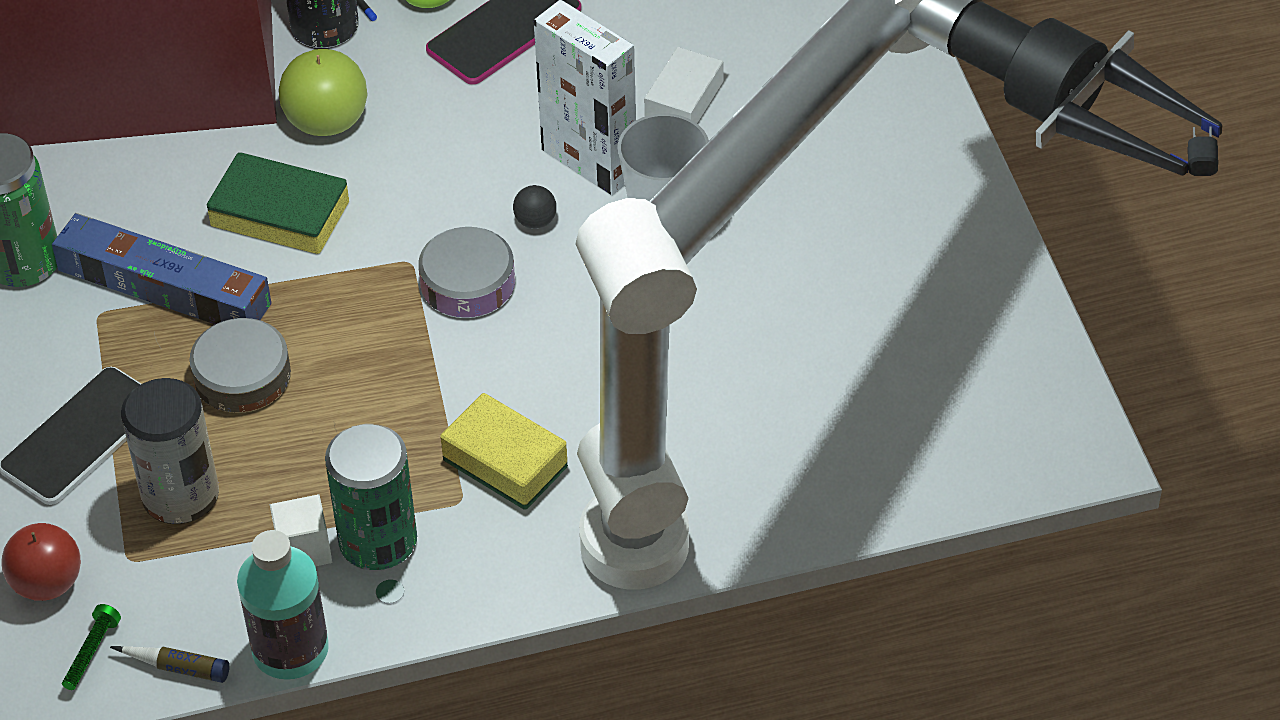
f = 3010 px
I'm wondering how far the bottle near (282, 608) is from the box near (159, 272). (Unit: m) -> About 0.43 m apart.
I'm wondering how far the marker near (180, 662) is from the bolt near (91, 643). (Unit: m) -> About 0.08 m apart.
I'm wondering how far point (585, 134) is from point (434, 688). (Unit: m) -> About 0.85 m apart.
I'm wondering how far point (306, 206) is from point (1276, 127). (Unit: m) -> About 1.60 m apart.
I'm wondering how far point (97, 628) is from point (517, 7). (Unit: m) -> About 0.80 m apart.
Depth estimate for the box near (159, 272), please. (Unit: m) -> The depth is 2.67 m.
For point (434, 688) and the bolt near (91, 643), which is farther from the camera? -> Looks like point (434, 688).
distance from camera to the bottle near (282, 608), in m? -> Somewhere near 2.36 m.
